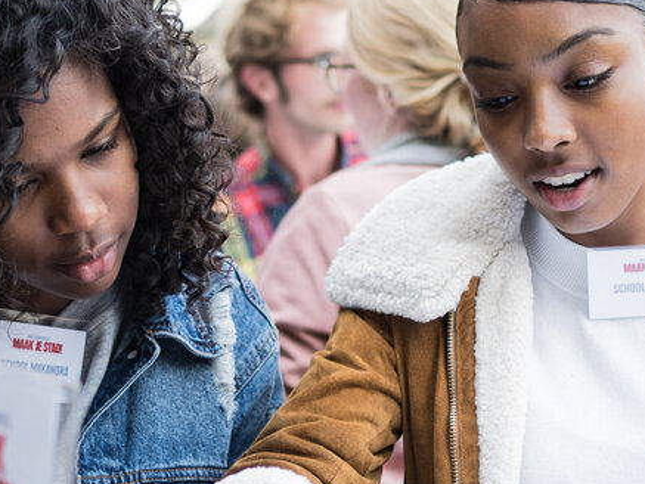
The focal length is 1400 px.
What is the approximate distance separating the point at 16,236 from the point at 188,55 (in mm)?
382

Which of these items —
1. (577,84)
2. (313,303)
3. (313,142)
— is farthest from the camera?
(313,142)

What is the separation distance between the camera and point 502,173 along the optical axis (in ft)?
6.23

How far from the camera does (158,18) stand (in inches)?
73.1

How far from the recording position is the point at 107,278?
1709mm

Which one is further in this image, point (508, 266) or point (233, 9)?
point (233, 9)

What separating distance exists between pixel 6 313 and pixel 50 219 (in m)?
0.13

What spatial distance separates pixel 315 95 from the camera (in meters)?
4.61

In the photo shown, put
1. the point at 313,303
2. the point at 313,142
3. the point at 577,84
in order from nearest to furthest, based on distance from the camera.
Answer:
the point at 577,84 < the point at 313,303 < the point at 313,142

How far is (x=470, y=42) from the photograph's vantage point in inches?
68.9

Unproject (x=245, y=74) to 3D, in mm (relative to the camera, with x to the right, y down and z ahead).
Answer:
(-253, -552, 4671)

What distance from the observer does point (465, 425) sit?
1.73 m

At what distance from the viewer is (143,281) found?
181cm

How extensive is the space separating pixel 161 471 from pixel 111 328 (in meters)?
0.20

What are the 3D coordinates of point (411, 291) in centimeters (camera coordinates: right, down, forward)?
(11, 6, 176)

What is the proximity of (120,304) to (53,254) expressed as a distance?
0.60ft

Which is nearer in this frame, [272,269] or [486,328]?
[486,328]

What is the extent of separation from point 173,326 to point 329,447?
1.07 ft

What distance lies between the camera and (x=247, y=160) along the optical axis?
491cm

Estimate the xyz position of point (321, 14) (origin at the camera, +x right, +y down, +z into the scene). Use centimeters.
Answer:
(0, -73, 453)

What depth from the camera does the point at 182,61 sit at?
1.86 m

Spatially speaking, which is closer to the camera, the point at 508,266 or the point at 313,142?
the point at 508,266

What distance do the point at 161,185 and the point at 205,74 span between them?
0.20 m
